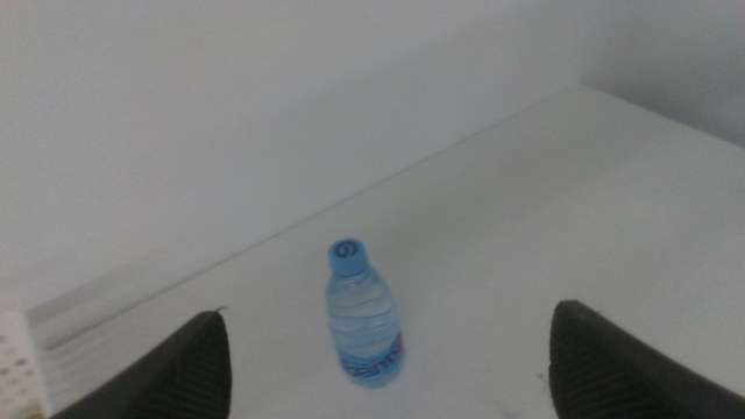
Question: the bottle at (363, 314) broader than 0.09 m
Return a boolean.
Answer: False

